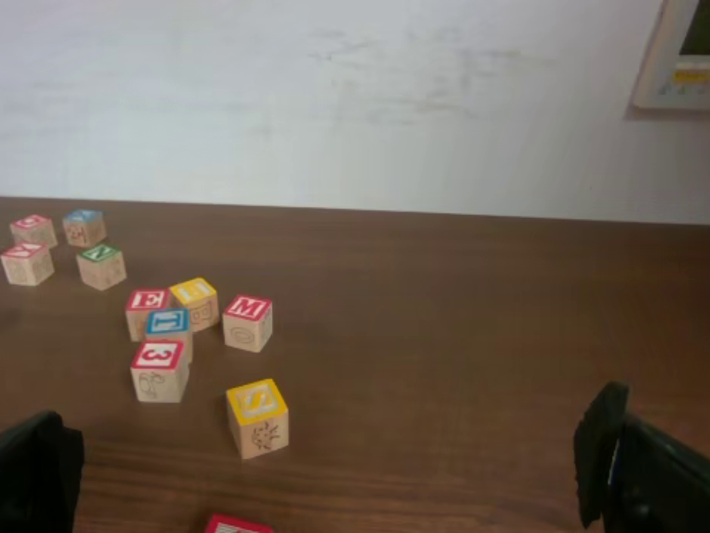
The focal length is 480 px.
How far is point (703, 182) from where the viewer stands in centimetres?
63.2

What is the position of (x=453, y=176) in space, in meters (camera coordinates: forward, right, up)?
(0.615, 0.121, 0.112)

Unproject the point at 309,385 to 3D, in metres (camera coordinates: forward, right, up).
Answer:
(0.345, -0.033, -0.086)

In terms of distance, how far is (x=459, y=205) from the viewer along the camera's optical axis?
63.6 centimetres

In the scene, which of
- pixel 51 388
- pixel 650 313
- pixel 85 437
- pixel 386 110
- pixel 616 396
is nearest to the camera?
pixel 616 396

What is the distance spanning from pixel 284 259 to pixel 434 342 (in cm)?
18.7

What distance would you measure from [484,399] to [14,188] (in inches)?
24.93

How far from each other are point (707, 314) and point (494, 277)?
7.31 inches

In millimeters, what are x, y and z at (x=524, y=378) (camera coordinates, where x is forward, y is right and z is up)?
(373, 125, -83)

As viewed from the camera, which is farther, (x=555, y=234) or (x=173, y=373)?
(x=555, y=234)

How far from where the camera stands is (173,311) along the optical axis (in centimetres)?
35.6

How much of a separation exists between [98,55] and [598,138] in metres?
0.593

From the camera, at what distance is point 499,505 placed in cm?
27.7

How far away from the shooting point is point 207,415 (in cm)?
31.3

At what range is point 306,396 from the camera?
33.6 centimetres

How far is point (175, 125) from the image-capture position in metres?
0.565

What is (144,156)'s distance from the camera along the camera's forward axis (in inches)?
22.94

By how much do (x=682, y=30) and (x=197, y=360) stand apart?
0.584m

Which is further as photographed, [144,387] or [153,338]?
[153,338]

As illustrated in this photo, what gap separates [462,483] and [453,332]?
148mm

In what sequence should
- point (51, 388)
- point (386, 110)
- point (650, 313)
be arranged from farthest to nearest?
point (386, 110) > point (650, 313) > point (51, 388)

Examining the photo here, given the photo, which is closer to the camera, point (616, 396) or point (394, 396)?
point (616, 396)

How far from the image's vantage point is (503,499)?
0.281 m
